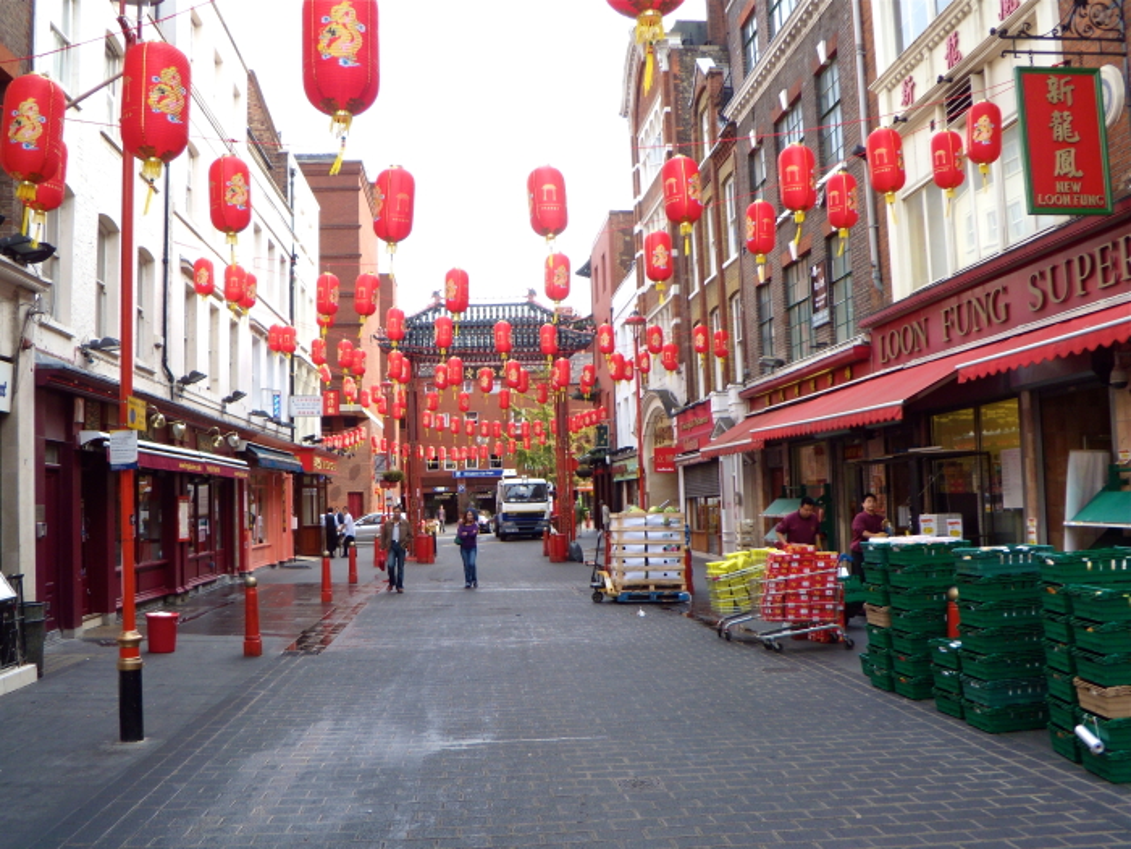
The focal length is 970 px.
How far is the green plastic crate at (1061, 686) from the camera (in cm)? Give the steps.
Opposite edges: (1045, 668), (1075, 703)
Actual size ~ 30.6 cm
Size in pixels = sqrt((1075 - 1045)**2 + (703 - 668)**2) = 46 px
Depth = focal length * actual size / size in pixels = 970 * 30.6 / 46 = 645.3 cm
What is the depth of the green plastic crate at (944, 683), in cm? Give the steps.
Opposite edges: (934, 663), (934, 696)
Actual size ~ 25.8 cm
Size in pixels = 696 - 663 = 33 px
Depth = focal length * actual size / size in pixels = 970 * 25.8 / 33 = 758.4 cm
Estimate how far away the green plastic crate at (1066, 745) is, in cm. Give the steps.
Opposite edges: (1049, 722), (1080, 763)
Actual size ~ 33.8 cm
Size in pixels = sqrt((1080 - 1049)**2 + (763 - 722)**2) = 51 px
Depth = focal length * actual size / size in pixels = 970 * 33.8 / 51 = 642.9 cm
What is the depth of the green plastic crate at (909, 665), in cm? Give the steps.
Opposite edges: (892, 662), (930, 668)
Actual size ~ 32.7 cm
Size in pixels = sqrt((930 - 892)**2 + (668 - 662)**2) = 38 px
Depth = focal length * actual size / size in pixels = 970 * 32.7 / 38 = 834.7 cm
